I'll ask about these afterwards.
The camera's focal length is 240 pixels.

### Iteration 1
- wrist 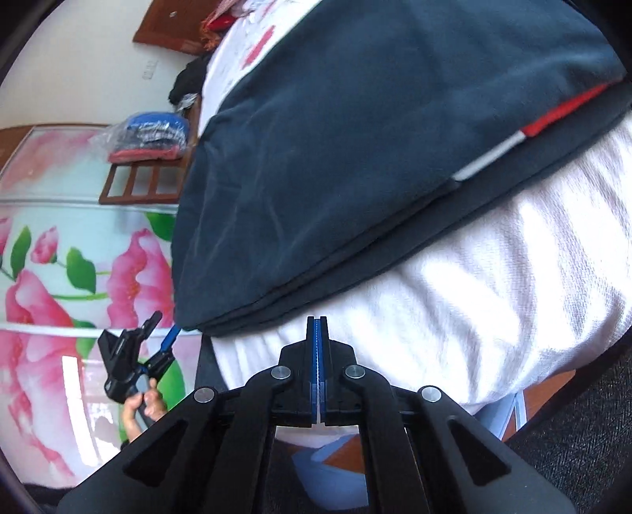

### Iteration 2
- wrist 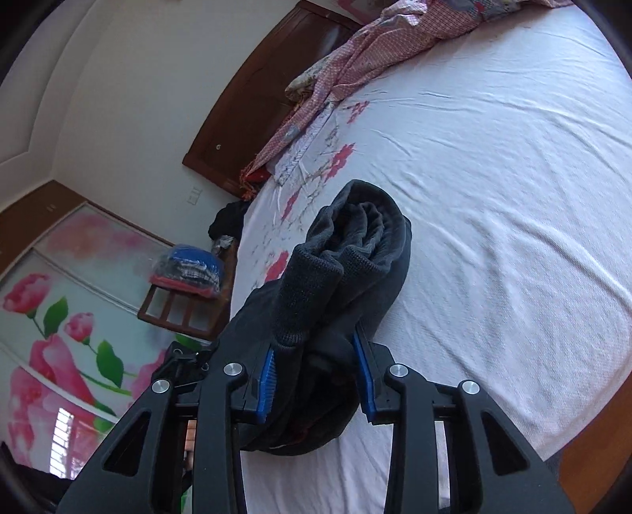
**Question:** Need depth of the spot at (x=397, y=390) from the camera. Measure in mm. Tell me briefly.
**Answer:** About 68 mm.

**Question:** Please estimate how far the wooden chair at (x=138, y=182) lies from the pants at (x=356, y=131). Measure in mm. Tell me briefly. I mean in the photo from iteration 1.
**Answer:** About 1337 mm.

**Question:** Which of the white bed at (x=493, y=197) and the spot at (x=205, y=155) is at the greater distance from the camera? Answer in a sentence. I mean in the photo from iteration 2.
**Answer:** The spot at (x=205, y=155) is further.

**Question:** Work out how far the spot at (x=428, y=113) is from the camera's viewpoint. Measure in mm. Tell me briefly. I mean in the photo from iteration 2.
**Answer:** 323 mm.

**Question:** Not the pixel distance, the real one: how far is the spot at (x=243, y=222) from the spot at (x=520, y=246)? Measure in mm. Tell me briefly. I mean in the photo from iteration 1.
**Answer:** ~191 mm

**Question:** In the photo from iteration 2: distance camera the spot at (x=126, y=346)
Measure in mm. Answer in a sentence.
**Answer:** That's 1098 mm.

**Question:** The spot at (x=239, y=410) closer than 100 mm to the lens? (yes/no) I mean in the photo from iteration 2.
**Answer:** yes

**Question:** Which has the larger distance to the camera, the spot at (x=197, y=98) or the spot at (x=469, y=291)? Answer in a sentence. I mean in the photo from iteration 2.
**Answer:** My answer is the spot at (x=197, y=98).

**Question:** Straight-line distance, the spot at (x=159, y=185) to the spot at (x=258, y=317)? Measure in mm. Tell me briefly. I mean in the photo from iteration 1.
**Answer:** Looks like 1237 mm.

